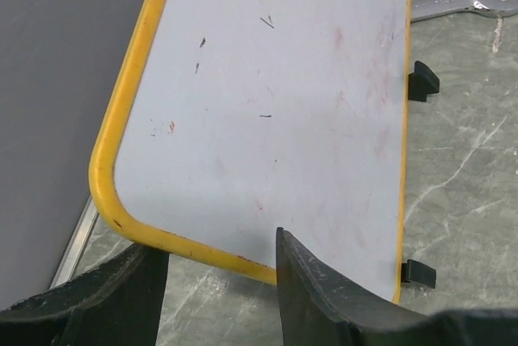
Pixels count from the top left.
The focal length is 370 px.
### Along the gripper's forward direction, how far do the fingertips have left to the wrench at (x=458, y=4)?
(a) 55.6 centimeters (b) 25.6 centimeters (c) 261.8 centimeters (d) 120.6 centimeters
b

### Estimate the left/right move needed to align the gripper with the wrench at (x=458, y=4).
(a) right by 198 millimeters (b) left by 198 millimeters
a

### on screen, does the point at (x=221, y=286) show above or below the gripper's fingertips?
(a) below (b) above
a

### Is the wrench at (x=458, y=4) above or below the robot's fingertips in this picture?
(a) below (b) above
b

